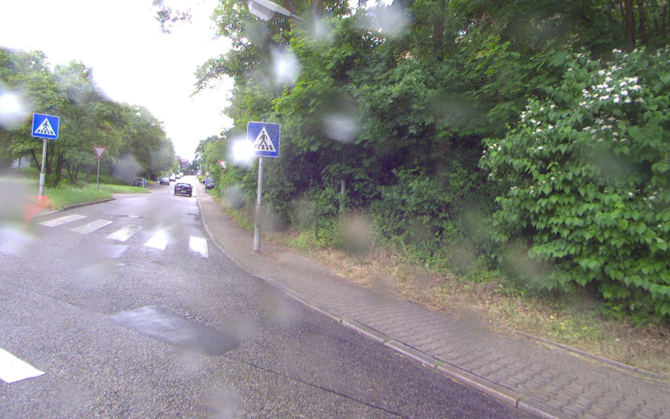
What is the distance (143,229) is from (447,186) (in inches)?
360

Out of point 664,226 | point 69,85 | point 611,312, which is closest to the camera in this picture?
point 664,226

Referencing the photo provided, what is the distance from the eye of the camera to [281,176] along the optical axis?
1391cm

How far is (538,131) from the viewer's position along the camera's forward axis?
624 cm

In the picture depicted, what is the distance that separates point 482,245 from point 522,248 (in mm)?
1049

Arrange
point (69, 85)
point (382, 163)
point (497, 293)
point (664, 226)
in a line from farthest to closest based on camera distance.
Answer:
point (69, 85) → point (382, 163) → point (497, 293) → point (664, 226)

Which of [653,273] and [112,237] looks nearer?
[653,273]

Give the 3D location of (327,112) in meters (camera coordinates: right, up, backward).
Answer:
(-0.18, 2.05, -9.51)

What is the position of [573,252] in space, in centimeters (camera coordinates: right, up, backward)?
(314, -55, -594)

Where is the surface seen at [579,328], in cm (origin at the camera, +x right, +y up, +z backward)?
(322, -151, -594)

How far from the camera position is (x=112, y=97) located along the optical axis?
20.7m

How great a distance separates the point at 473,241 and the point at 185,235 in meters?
8.91

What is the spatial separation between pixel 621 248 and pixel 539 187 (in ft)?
4.29

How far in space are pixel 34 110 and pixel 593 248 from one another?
2174cm

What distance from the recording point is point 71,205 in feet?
55.2

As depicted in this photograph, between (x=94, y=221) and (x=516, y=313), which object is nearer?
(x=516, y=313)

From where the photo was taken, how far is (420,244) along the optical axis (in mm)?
8958

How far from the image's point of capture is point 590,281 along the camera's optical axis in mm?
6019

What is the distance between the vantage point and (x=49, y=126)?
15.6 m

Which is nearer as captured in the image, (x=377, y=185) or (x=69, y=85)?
(x=377, y=185)

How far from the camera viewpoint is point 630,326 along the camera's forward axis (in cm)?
580

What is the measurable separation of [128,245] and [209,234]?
168 inches

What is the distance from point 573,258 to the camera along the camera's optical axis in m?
6.15
